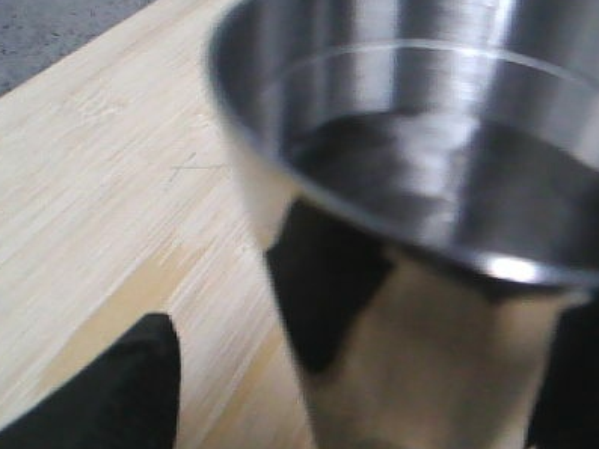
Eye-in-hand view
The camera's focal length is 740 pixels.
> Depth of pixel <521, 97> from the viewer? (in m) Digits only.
0.096
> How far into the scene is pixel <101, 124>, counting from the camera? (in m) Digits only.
0.245
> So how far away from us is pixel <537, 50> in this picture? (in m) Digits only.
0.091
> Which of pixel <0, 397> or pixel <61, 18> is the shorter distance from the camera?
pixel <0, 397>
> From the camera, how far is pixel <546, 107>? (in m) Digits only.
0.095
